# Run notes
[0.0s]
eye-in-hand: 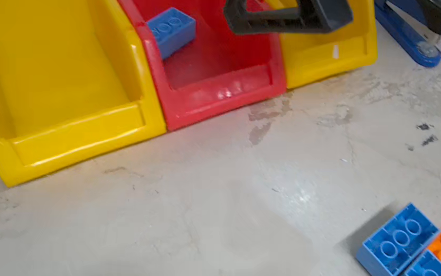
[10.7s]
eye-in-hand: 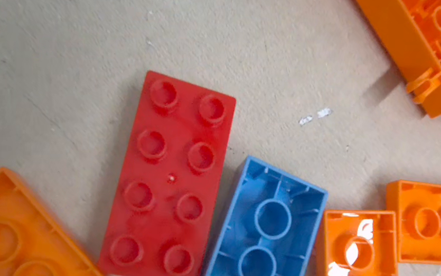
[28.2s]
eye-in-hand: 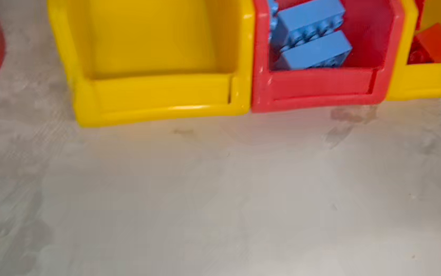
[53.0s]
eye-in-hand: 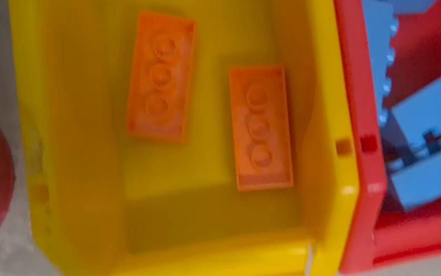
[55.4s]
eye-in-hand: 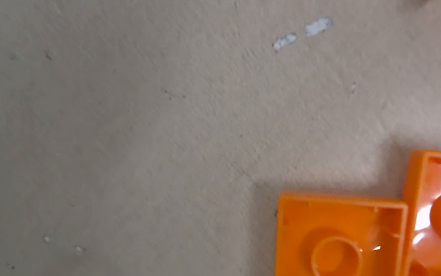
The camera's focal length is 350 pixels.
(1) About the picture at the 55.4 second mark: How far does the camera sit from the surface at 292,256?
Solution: Close to 9 cm.
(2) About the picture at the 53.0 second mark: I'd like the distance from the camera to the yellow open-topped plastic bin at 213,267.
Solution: I'd estimate 16 cm.
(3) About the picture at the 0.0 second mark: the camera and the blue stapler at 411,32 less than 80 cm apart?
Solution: yes
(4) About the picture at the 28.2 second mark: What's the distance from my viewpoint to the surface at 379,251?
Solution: About 27 cm from the camera.
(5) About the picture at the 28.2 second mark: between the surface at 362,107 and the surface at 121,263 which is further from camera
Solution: I think the surface at 362,107.
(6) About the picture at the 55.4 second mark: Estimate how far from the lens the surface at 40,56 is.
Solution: Looks like 11 cm.
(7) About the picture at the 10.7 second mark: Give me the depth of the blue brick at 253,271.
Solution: 12 cm or so.
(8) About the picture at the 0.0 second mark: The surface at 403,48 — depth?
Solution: Looks like 45 cm.
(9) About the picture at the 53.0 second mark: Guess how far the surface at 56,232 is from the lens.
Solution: Roughly 13 cm from the viewpoint.
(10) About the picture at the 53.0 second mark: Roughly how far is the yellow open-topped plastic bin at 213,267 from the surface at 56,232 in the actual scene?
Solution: Around 7 cm.
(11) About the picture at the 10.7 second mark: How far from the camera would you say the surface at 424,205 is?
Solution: Estimated at 14 cm.
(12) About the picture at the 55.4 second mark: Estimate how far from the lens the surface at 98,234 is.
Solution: It's roughly 11 cm from the lens.
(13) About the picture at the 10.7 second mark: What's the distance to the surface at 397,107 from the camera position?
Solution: 16 cm.
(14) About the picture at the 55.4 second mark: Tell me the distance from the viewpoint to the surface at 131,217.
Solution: I'd estimate 11 cm.
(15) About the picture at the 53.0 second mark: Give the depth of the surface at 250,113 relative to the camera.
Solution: 20 cm or so.
